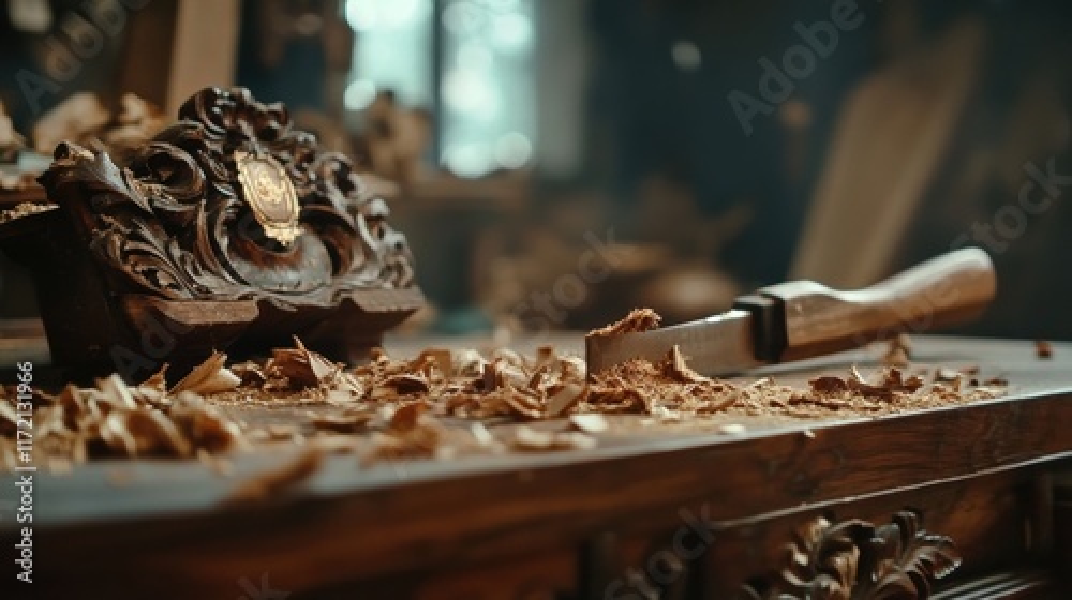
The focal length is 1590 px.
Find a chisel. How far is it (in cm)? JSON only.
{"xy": [813, 318], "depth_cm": 99.6}
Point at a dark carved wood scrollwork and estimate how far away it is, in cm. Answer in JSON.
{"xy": [211, 243], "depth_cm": 93.9}
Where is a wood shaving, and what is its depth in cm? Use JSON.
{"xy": [277, 478], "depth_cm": 64.3}
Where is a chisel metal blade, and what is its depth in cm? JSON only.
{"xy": [691, 339], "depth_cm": 93.2}
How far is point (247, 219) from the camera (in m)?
0.962
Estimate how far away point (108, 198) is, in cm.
88.5
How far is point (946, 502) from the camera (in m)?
0.845
